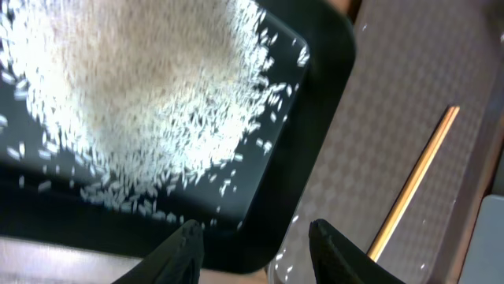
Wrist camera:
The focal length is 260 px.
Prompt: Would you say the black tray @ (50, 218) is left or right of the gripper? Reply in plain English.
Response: Relative to the gripper, the black tray @ (50, 218) is on the left.

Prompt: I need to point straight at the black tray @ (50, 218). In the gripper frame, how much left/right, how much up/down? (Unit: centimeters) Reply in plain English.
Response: To center the black tray @ (50, 218) on the tool axis, the gripper moves 11.0 cm left and 2.5 cm down.

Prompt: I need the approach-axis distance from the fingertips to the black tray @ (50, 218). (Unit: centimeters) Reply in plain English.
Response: The fingertips would come level with the black tray @ (50, 218) after a forward move of 3.4 cm.

